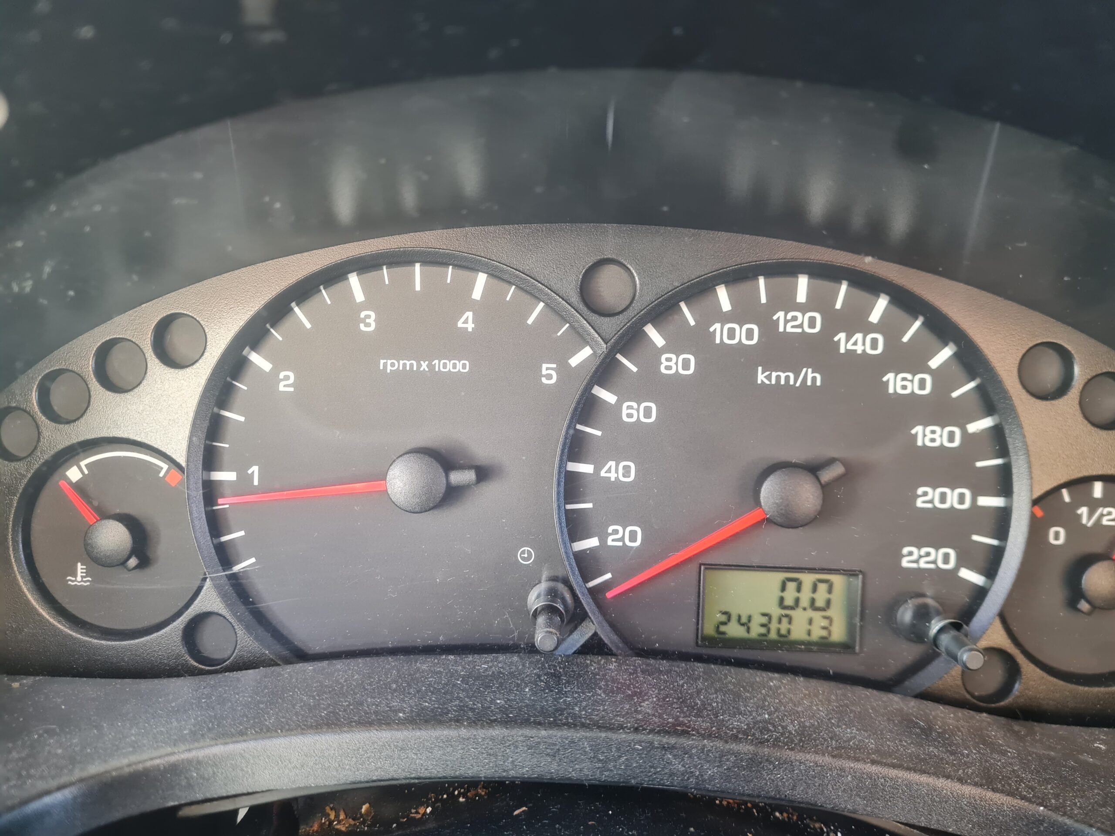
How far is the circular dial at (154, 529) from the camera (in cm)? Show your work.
Edge pixels: (116, 443), (116, 631)
True size ≈ 4.8 cm
Apparent size = 631 − 443 = 188 px
Focal length ≈ 840 px
Distance = focal length × true size ÷ apparent size = 840 × 4.8 ÷ 188 = 21.4 cm
